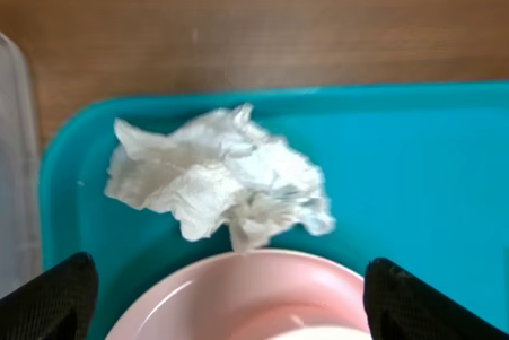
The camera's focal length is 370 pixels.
hmm, the teal tray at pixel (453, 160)... left of my hand or right?
A) left B) right
=> B
What's the distance to the teal tray from the camera position?
A) 0.549 m B) 0.210 m C) 0.888 m D) 0.340 m
=> B
